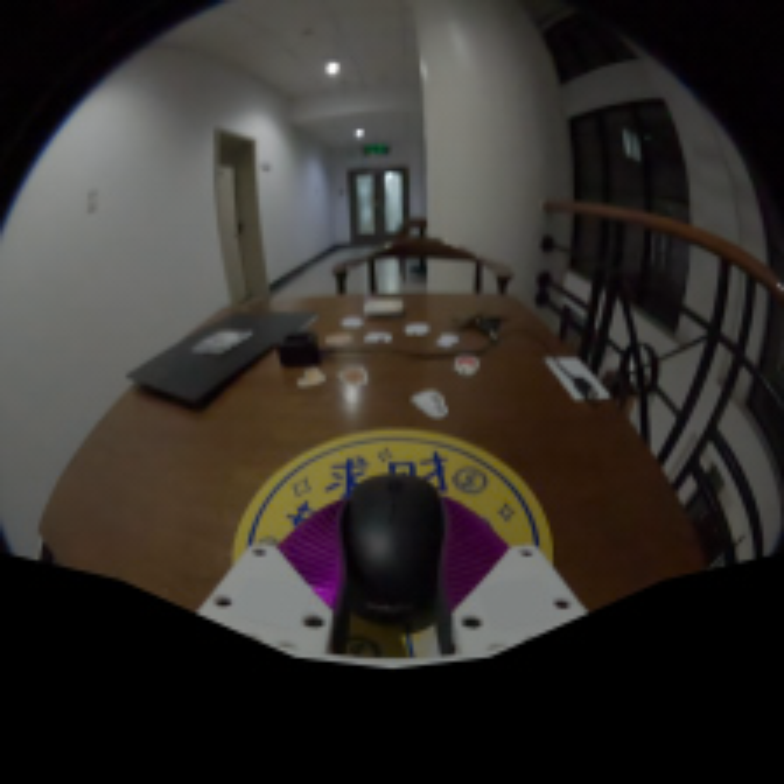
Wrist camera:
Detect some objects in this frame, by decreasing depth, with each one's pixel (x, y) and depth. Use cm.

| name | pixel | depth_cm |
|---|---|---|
| wooden chair | [432, 250] | 122.0 |
| small white box | [390, 306] | 53.8 |
| white sticker | [467, 362] | 39.0 |
| black laptop | [201, 365] | 38.6 |
| small black box | [299, 348] | 38.4 |
| white sticker | [355, 376] | 36.8 |
| white card | [568, 369] | 36.6 |
| white card | [432, 404] | 31.5 |
| round yellow mouse pad | [467, 474] | 23.2 |

